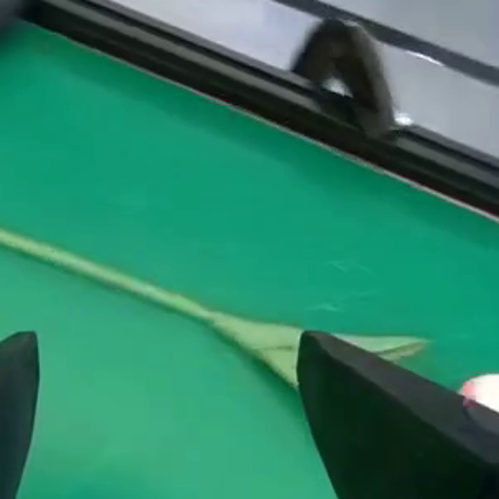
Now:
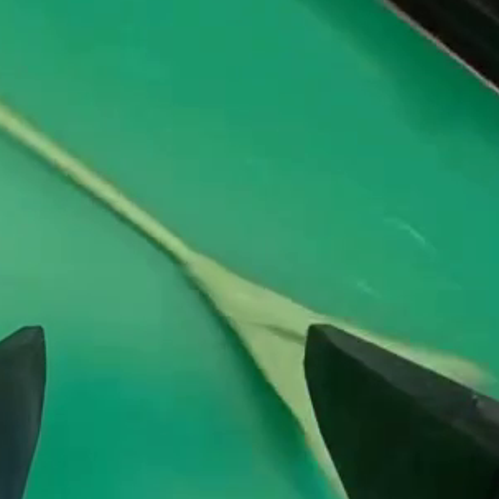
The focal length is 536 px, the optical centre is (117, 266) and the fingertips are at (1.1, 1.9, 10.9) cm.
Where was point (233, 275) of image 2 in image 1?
[246, 321]
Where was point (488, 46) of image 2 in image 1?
[350, 142]
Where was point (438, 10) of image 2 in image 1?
[312, 126]
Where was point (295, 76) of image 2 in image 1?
[237, 184]
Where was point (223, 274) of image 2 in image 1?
[239, 322]
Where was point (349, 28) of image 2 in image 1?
[260, 147]
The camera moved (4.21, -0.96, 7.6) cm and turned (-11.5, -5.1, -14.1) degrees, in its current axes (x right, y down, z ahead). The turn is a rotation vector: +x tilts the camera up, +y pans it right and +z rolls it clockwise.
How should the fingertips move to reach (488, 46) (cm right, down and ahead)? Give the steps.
Match in image 1: (350, 142)
Lens distortion: small
Without the rotation = (350, 142) rotated by (11.5, 5.1, 14.1) degrees = (466, 89)
Parallax in y = 89 - 46 = 43 px
Pixels from centre = 89 - 266 = -177 px
Depth = (focal length * move down - pixels from centre * move ahead) / parallax = (536 * (-0.96) - (-177) * 7.6) / 43 = (-514.56 - (-1345.2)) / 43 = 830.64 / 43 = 19.3 cm
Right of the camera: about 13.5 cm
Down from the camera: about -8.1 cm
From the fingertips = (right, down, depth) - fingertips = (13.5, -8.1, 19.3) - (1.1, 1.9, 10.9) = (12.4, -10.0, 8.4) cm
Between the fingers? no
